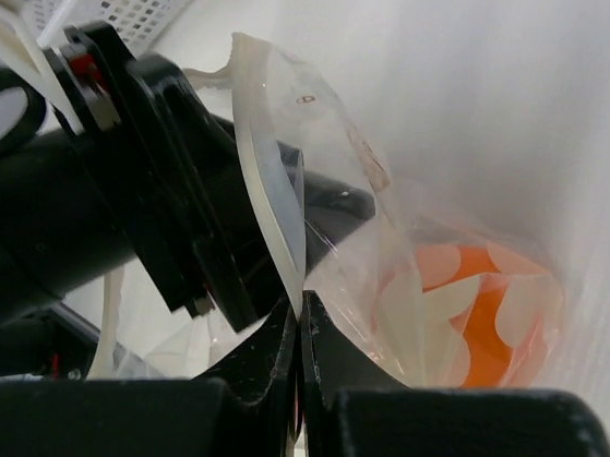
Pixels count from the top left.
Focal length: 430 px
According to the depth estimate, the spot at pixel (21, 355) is 0.45 m from the camera.
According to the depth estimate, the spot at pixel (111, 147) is 0.13 m from the camera.
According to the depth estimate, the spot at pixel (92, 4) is 0.37 m from the camera.
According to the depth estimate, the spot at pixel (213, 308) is 0.17 m from the camera.
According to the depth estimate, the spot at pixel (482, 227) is 0.24 m from the camera.
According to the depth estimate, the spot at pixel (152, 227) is 0.14 m from the camera.
